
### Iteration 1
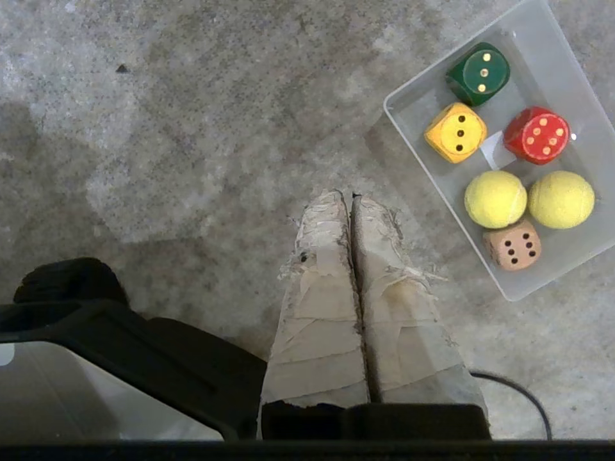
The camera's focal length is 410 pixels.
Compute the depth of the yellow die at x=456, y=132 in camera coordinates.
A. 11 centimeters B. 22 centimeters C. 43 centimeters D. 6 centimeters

C


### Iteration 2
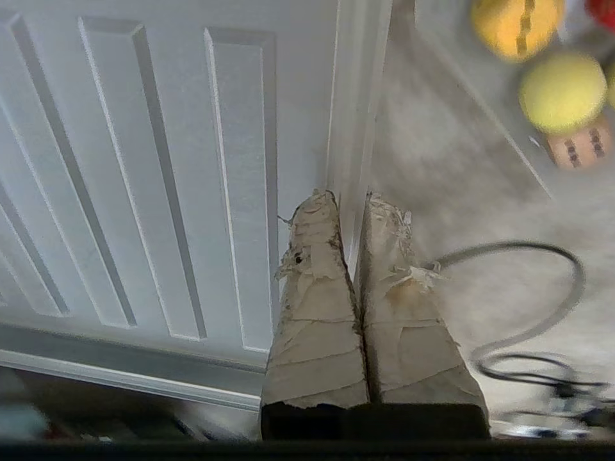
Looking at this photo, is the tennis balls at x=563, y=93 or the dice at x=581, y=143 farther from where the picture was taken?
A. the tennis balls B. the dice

B

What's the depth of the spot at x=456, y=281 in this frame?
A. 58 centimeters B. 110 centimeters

A


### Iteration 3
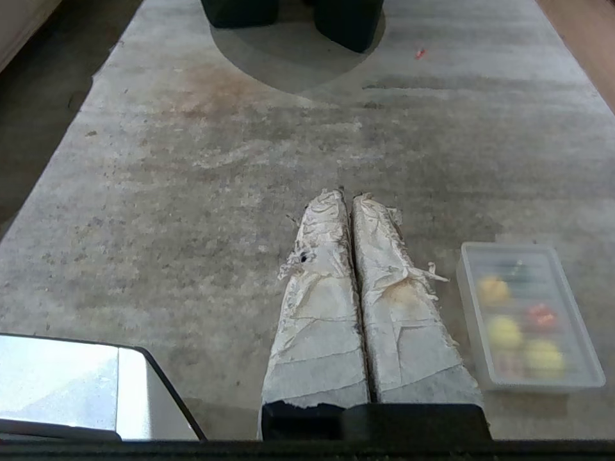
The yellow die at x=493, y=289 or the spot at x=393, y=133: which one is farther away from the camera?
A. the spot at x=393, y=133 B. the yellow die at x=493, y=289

A

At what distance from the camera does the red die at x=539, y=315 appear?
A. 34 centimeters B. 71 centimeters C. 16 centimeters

B

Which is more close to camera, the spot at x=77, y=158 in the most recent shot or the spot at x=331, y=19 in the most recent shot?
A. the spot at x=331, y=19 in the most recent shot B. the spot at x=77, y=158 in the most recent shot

B

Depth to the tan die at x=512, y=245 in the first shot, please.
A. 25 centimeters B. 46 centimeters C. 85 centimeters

B

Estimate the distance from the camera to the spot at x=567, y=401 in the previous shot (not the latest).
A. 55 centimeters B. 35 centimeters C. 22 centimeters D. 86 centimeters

D

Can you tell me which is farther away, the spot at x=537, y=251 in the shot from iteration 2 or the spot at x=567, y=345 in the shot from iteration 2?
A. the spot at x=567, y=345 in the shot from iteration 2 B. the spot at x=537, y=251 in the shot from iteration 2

A

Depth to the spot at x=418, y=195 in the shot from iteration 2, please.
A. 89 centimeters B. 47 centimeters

B

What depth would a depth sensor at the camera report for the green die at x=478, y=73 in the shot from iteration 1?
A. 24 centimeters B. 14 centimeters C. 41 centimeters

C

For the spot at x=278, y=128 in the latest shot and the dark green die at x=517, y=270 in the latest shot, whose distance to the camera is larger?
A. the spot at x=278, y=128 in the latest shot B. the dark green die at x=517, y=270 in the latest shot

A

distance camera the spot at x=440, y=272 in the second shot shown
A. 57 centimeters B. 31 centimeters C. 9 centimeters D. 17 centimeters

A

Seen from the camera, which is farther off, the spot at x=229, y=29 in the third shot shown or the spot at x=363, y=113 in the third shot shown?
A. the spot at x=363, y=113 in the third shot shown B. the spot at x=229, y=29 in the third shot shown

B

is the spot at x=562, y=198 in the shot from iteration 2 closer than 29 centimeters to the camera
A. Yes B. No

B

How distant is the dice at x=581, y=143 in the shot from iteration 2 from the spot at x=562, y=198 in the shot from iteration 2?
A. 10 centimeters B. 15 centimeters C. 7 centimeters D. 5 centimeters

A

